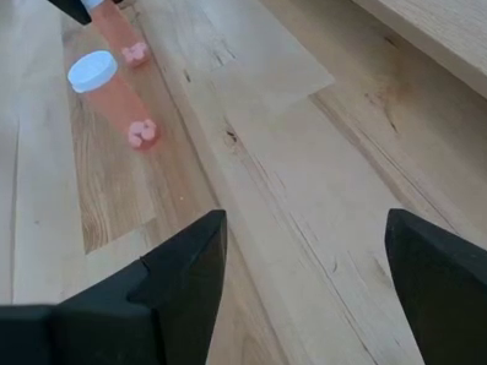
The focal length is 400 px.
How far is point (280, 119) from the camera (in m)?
0.242
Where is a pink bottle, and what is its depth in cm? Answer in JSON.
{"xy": [97, 81], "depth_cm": 21.6}
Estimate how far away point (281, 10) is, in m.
0.316
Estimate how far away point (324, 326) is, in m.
0.162
